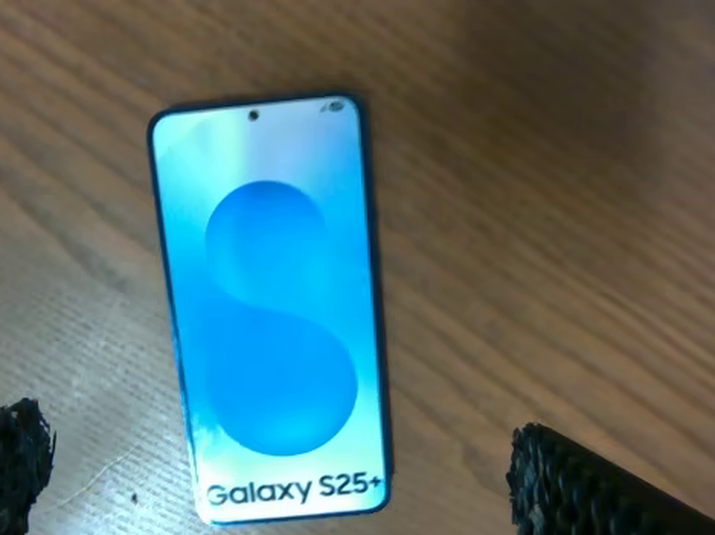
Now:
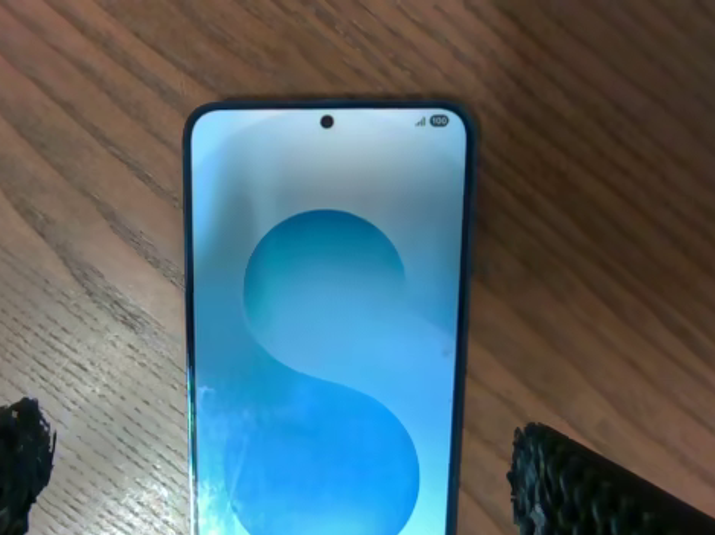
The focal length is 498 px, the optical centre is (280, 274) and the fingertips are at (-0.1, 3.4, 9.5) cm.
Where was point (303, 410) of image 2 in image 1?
[262, 337]
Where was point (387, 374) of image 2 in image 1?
[322, 303]
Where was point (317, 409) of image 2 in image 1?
[274, 333]
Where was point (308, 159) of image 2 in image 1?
[243, 144]
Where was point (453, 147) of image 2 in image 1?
[349, 126]
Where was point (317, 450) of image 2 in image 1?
[276, 365]
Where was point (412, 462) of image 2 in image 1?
[348, 368]
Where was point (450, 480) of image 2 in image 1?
[381, 382]
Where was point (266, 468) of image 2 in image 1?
[238, 385]
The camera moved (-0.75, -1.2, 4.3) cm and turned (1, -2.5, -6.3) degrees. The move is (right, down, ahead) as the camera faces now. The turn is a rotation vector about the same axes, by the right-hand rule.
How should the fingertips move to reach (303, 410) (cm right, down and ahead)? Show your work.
In image 1: (262, 337)
Lens distortion: small
Without the rotation = (262, 337) rotated by (-1, 2.5, 6.3) degrees = (276, 345)
Shift in y = 345 - 410 = -65 px
Pixels from centre = 345 - 274 = 71 px
Depth = (focal length * move down - pixels from centre * move ahead) / shift = (498 * (-1.2) - 71 * 4.3) / (-65) = (-597.6 - 305.3) / (-65) = -902.9 / (-65) = 13.9 cm
Right of the camera = (x - centre x) * depth / focal length = (303 - 280) * 13.9 / 498 = 0.6 cm
Down from the camera = (y - centre y) * depth / focal length = (410 - 274) * 13.9 / 498 = 3.8 cm
Offset = (right, down, depth) - fingertips = (0.6, 3.8, 13.9) - (-0.1, 3.4, 9.5) = (0.7, 0.4, 4.4) cm
Would closing now pinch that exact spot? no
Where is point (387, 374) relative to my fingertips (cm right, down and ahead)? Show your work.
In image 1: (322, 303)
Lens distortion: small
Without the rotation = (322, 303) rotated by (-1, 2.5, 6.3) degrees = (340, 318)
Shift in y = 318 - 374 = -56 px
Pixels from centre = 318 - 274 = 44 px
Depth = (focal length * move down - pixels from centre * move ahead) / shift = (498 * (-1.2) - 44 * 4.3) / (-56) = (-597.6 - 189.2) / (-56) = -786.8 / (-56) = 14.0 cm
Right of the camera = (x - centre x) * depth / focal length = (387 - 280) * 14.0 / 498 = 3.0 cm
Down from the camera = (y - centre y) * depth / focal length = (374 - 274) * 14.0 / 498 = 2.8 cm
Offset = (right, down, depth) - fingertips = (3.0, 2.8, 14.0) - (-0.1, 3.4, 9.5) = (3.1, -0.6, 4.5) cm
Would closing now pinch that exact spot? no
